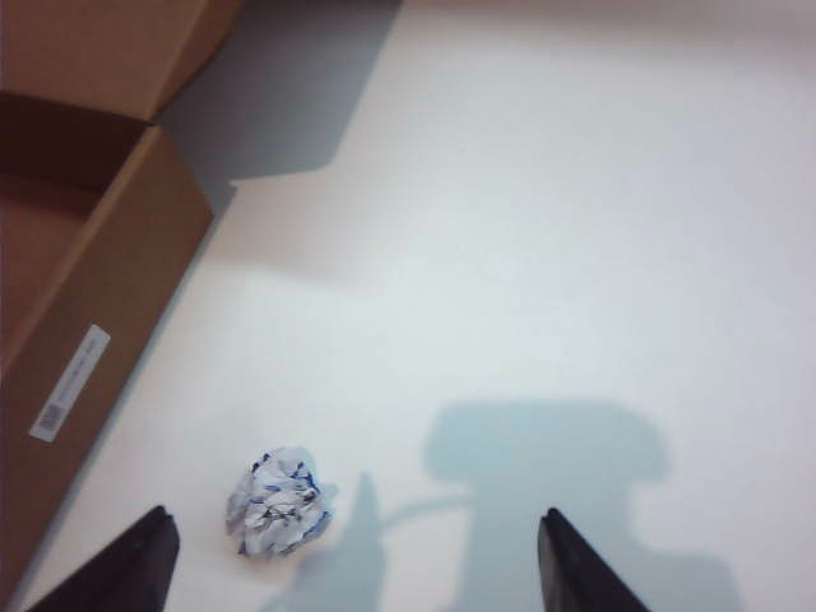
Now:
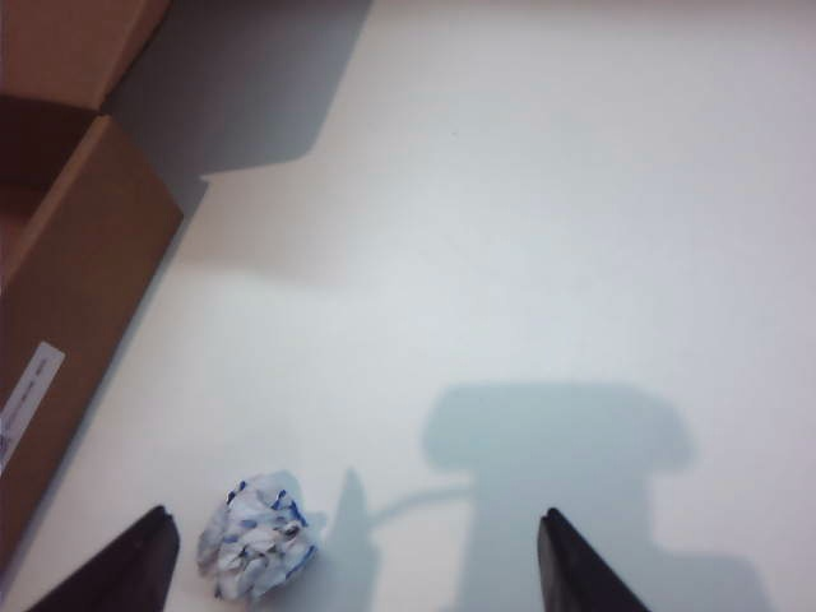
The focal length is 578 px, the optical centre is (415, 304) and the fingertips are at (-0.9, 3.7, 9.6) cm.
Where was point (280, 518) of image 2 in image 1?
[299, 486]
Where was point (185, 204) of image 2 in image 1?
[216, 205]
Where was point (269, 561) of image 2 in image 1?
[289, 522]
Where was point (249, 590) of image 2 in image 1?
[270, 547]
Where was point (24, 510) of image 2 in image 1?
[67, 475]
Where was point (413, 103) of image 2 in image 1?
[427, 118]
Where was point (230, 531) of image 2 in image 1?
[256, 493]
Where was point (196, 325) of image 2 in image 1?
[225, 315]
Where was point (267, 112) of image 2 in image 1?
[292, 124]
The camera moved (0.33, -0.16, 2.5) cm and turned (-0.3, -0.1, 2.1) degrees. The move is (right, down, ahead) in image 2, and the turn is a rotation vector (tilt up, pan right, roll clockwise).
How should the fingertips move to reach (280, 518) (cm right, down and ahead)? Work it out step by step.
Match in image 1: (299, 486)
Lens distortion: small
With the camera's turn undone = (299, 486) rotated by (0.3, 0.1, -2.1) degrees = (307, 487)
Disparity in y = 487 - 518 = -31 px
Pixels from centre = 487 - 304 = 183 px
Depth = (focal length · move down - pixels from centre · move ahead) / disparity = (578 · (-0.16) - 183 · 2.5) / (-31) = (-92.48 - 457.5) / (-31) = -549.98 / (-31) = 17.7 cm
Right of the camera = (x - centre x) · depth / focal length = (280 - 415) · 17.7 / 578 = -4.1 cm
Down from the camera = (y - centre y) · depth / focal length = (518 - 304) · 17.7 / 578 = 6.6 cm
From the fingertips = (right, down, depth) - fingertips = (-4.1, 6.6, 17.7) - (-0.9, 3.7, 9.6) = (-3.2, 2.9, 8.1) cm
Between the fingers? no
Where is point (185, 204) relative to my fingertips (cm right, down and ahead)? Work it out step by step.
Match in image 1: (216, 205)
Lens distortion: small
With the camera's turn undone = (216, 205) rotated by (0.3, 0.1, -2.1) degrees = (213, 209)
Disparity in x = 213 - 185 = 28 px
Pixels from centre = 213 - 415 = -202 px
Depth = (focal length · move right - pixels from centre · move ahead) / disparity = (578 · 0.33 - (-202) · 2.5) / 28 = (190.74 - (-505)) / 28 = 695.74 / 28 = 24.8 cm
Right of the camera = (x - centre x) · depth / focal length = (185 - 415) · 24.8 / 578 = -9.9 cm
Down from the camera = (y - centre y) · depth / focal length = (204 - 304) · 24.8 / 578 = -4.3 cm
From the fingertips = (right, down, depth) - fingertips = (-9.9, -4.3, 24.8) - (-0.9, 3.7, 9.6) = (-9.0, -8.0, 15.2) cm
Between the fingers? no
